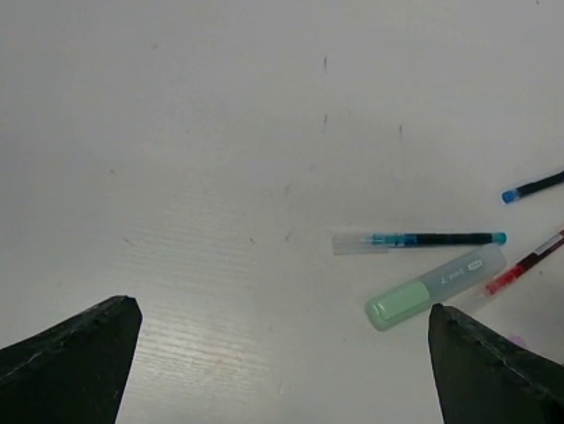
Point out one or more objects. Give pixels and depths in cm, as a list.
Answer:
- red pen (535, 255): 42.0 cm
- green stick (432, 287): 39.4 cm

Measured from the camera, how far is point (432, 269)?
15.97 inches

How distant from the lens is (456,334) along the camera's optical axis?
12.0 centimetres

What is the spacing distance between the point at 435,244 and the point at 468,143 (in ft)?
0.322

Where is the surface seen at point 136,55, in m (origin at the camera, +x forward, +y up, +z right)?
(0.446, 0.125, -0.116)

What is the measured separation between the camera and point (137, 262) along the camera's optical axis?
0.388m

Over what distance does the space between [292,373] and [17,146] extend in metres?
0.263

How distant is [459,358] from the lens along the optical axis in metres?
0.117

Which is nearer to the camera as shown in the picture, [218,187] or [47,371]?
[47,371]

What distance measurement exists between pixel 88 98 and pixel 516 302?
0.368m

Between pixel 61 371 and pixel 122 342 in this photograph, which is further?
pixel 122 342

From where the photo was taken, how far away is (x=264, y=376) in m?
0.370

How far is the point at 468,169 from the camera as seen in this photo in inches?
17.48

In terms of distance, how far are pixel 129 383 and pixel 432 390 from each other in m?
0.214

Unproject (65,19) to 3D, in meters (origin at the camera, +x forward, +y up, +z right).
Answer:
(0.451, 0.154, -0.174)

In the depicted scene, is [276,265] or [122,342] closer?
[122,342]

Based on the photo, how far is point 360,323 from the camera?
0.390 m

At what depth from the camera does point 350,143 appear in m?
0.440
